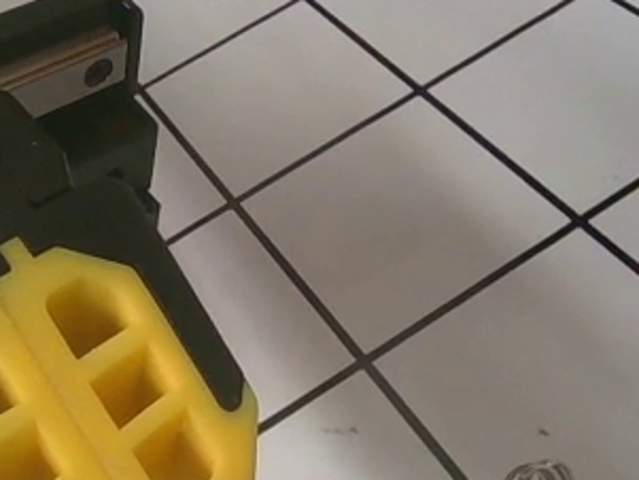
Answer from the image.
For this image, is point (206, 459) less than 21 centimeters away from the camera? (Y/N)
Y.
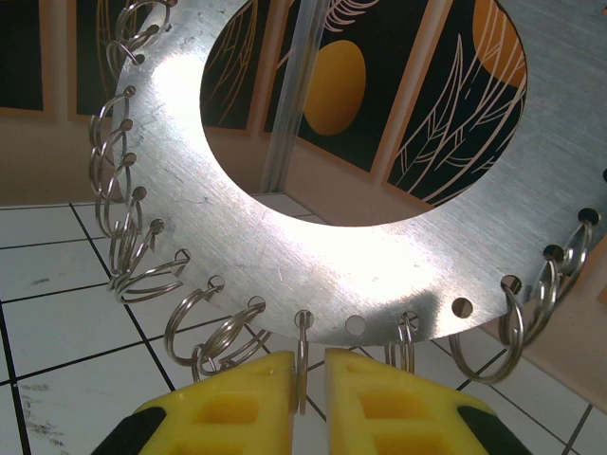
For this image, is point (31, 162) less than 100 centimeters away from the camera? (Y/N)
Y.
